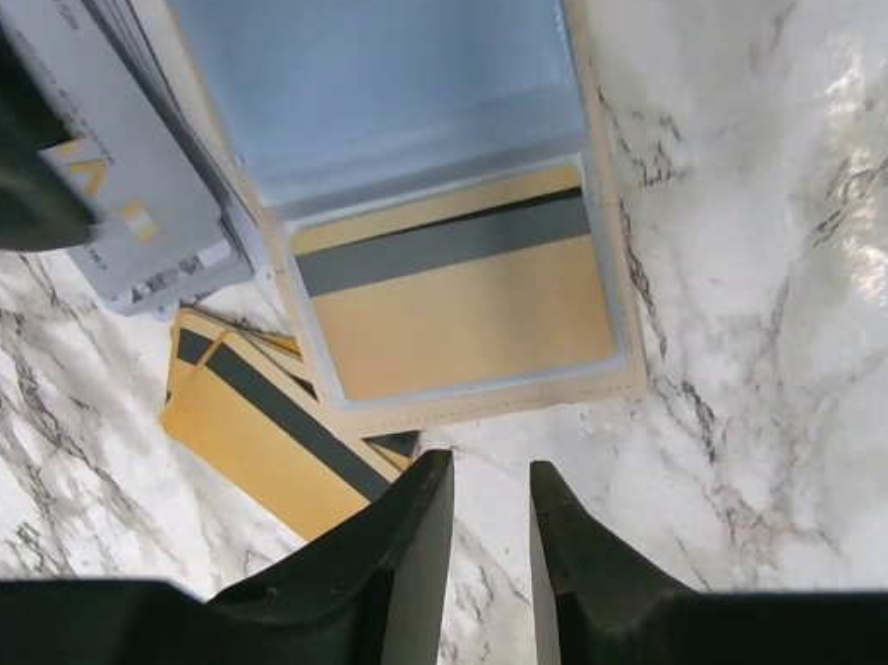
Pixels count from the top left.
Rotate this picture by 180°. Which side is the loose gold cards located at (270, 429) on relative to the grey-blue cards located at (132, 163), left or right?
(a) right
(b) left
Answer: (b)
Suppose two copies of the loose gold cards located at (270, 429) slid sideways at the same speed in opposite directions. Which way, right or left, is the one that exits the photo last going?
(a) left
(b) right
Answer: (b)
Suppose a camera move to centre the grey-blue cards located at (132, 163) is too small. Which side of centre will the grey-blue cards located at (132, 163) still be on, right or left?
(a) left
(b) right
Answer: (a)
